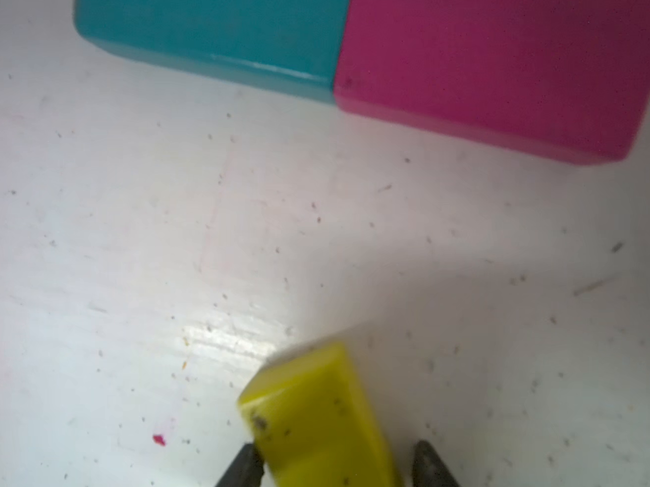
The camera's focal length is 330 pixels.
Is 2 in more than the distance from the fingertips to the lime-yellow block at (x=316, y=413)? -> yep
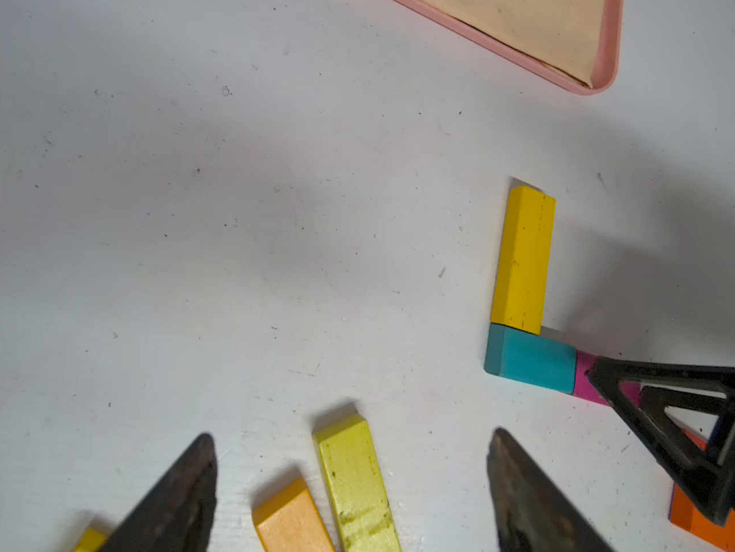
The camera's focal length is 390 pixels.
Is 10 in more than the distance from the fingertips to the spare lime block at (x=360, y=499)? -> yep
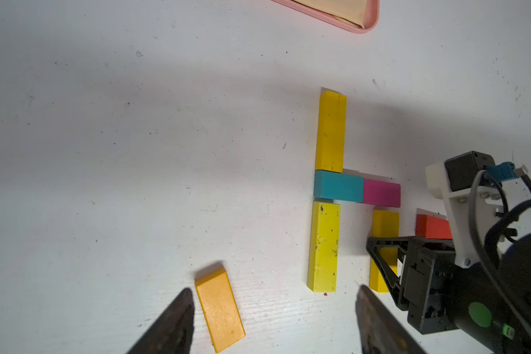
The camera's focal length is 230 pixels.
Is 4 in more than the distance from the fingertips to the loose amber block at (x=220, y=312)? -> nope
